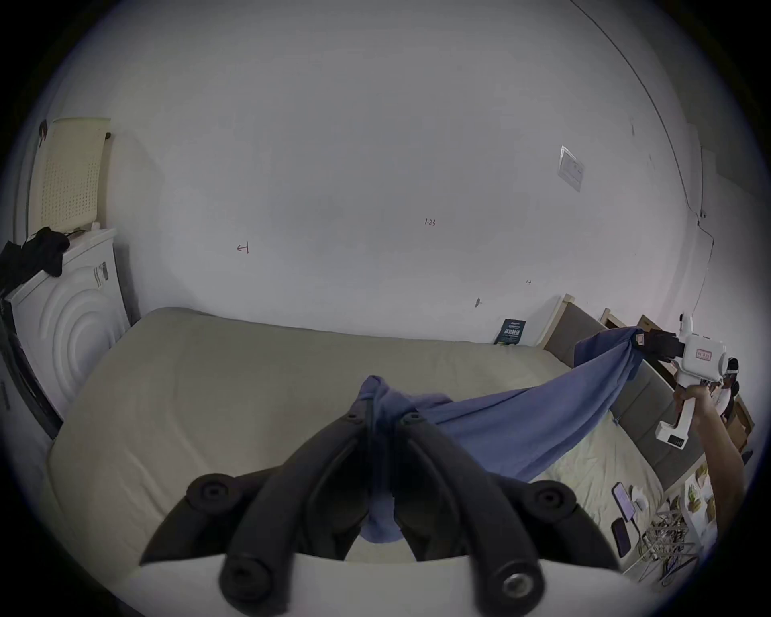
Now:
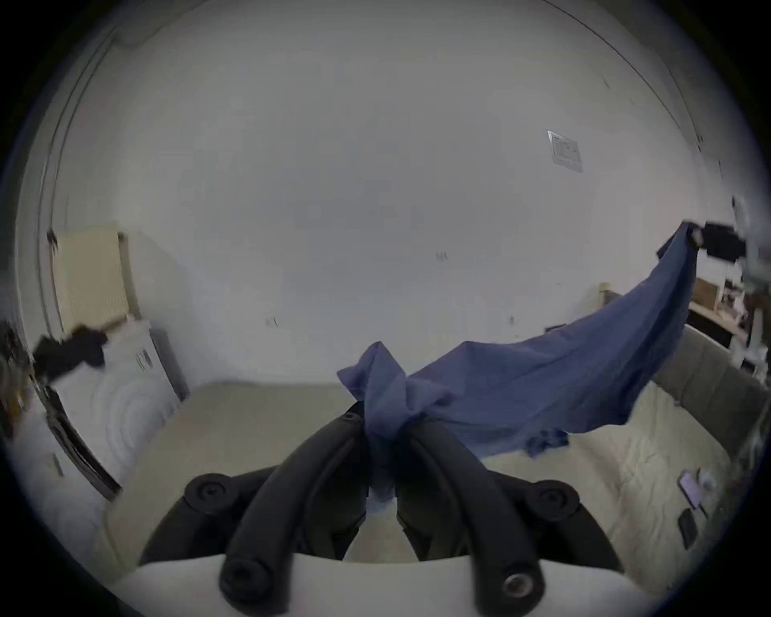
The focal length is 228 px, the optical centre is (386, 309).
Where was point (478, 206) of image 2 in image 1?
[477, 188]
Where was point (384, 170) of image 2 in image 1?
[400, 127]
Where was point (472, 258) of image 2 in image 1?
[458, 233]
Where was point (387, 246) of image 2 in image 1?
[382, 198]
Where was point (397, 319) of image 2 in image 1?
[371, 272]
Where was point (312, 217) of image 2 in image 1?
[315, 150]
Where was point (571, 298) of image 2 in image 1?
[535, 299]
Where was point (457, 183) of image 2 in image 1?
[464, 160]
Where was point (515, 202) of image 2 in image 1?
[511, 196]
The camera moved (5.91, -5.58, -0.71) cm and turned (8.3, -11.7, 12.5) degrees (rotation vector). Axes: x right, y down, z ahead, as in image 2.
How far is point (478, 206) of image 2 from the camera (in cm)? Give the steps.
In image 1: (477, 188)
Lens distortion: too large to triangulate
Depth by eye ≈ 72.2 cm
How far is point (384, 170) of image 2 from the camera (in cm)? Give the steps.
In image 1: (400, 127)
Lens distortion: too large to triangulate
Depth by eye ≈ 66.1 cm
